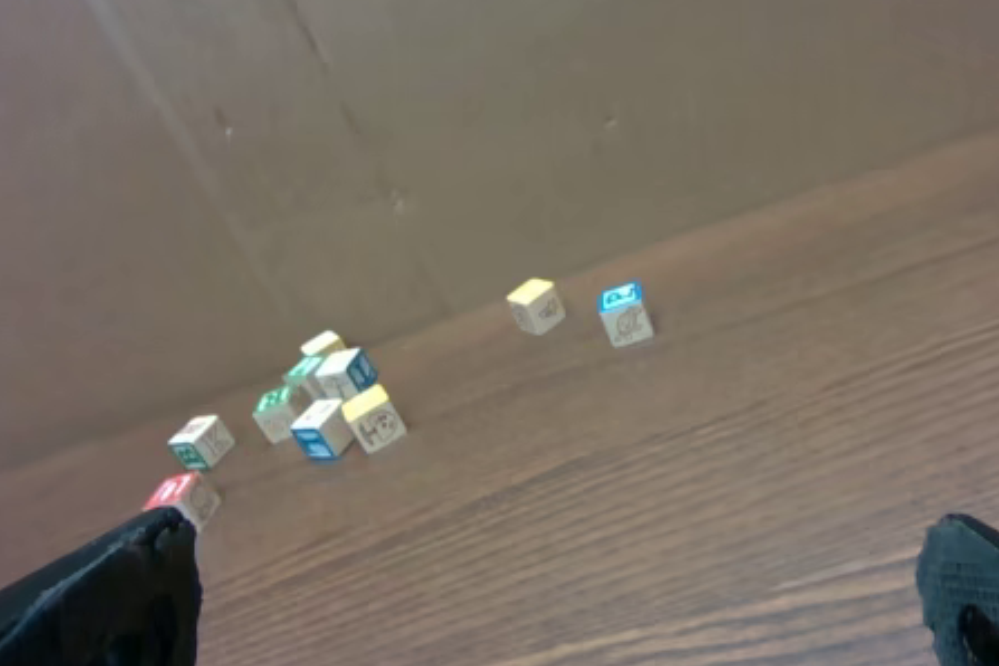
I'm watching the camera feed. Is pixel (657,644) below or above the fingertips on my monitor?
Pixel (657,644) appears below the fingertips in the photo.
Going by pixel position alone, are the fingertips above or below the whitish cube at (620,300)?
In the picture, the fingertips are below the whitish cube at (620,300).
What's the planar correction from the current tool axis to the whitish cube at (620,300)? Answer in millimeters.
Move 26 mm to the right and 145 mm down.
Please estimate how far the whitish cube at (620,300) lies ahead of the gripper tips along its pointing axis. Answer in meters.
Around 0.374 m to go.
